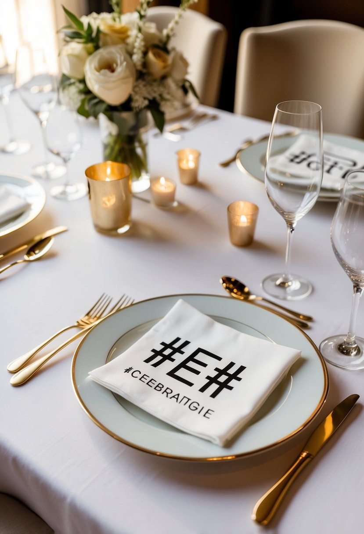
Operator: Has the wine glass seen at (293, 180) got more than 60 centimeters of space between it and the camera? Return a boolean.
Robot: true
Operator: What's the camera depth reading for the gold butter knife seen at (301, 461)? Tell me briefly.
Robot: It's 80.6 centimeters away.
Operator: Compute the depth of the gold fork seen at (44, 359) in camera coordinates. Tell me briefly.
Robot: 92.8 centimeters, roughly.
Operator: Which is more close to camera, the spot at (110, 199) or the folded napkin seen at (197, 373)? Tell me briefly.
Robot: The folded napkin seen at (197, 373) is closer.
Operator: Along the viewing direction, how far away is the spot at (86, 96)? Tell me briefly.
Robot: I'd estimate 123.7 centimeters.
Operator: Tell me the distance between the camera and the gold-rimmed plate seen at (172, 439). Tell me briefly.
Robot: Depth: 80.4 centimeters.
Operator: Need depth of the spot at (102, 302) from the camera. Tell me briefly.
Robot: It's 102.7 centimeters away.
